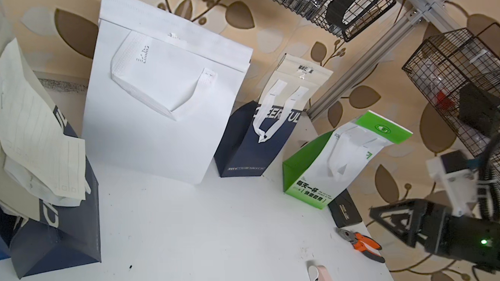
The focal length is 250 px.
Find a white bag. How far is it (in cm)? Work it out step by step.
Position in the image: (168, 70)
Endpoints: (122, 166), (180, 17)
Apparent size = √((180 - 122)² + (166 - 17)²) = 160 px
True size ≈ 25.4 cm
Depth = focal length × true size / apparent size = 250 × 25.4 / 160 = 39.7 cm
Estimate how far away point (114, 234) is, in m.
0.40
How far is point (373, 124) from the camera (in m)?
0.50
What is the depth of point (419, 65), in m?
0.56
